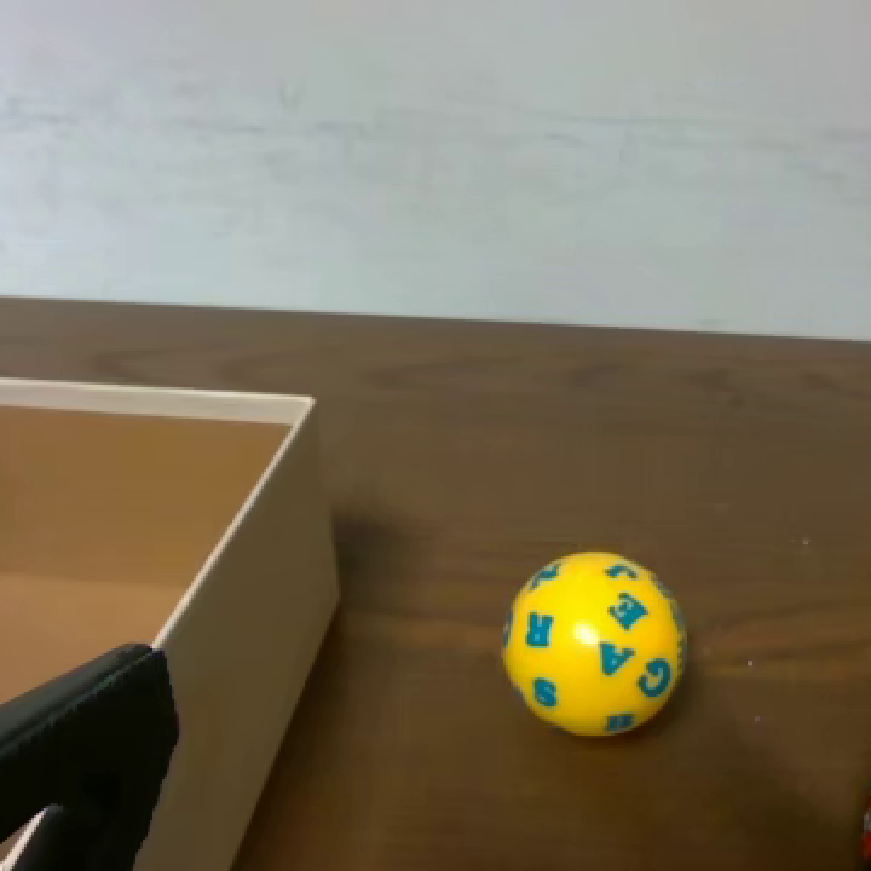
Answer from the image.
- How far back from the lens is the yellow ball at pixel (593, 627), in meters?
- about 0.258 meters
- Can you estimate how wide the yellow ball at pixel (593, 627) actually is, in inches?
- about 2.4 inches
